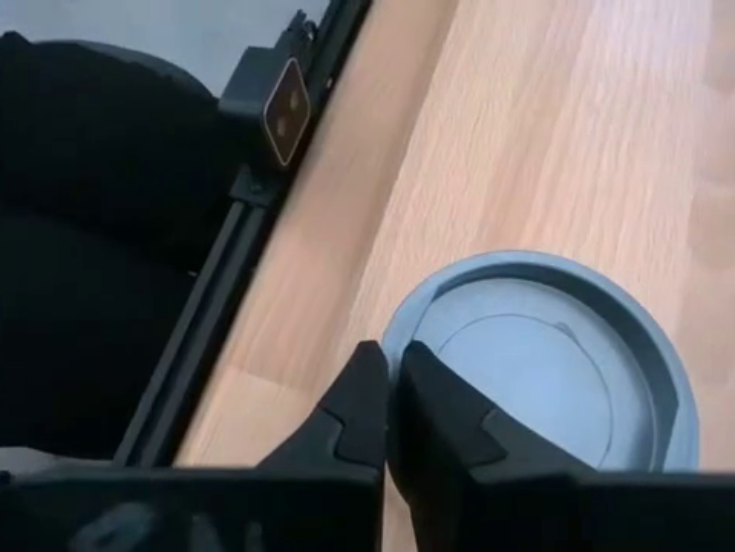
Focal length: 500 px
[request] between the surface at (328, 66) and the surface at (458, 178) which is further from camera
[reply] surface at (328, 66)
